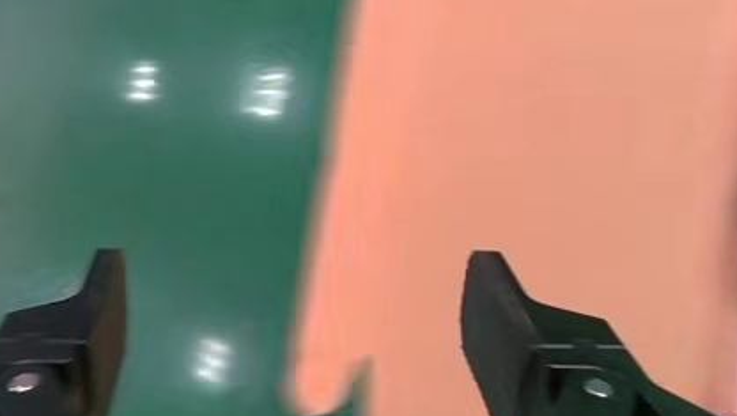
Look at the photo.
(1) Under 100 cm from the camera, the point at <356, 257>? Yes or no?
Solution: yes
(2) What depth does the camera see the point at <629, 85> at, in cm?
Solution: About 38.6 cm.
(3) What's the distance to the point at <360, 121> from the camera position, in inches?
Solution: Estimated at 18.4 in.
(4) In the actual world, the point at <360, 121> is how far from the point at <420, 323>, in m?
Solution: My estimate is 0.124 m.
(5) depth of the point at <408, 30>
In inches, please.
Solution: Roughly 19.1 in.
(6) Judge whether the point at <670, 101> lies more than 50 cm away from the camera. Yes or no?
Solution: no
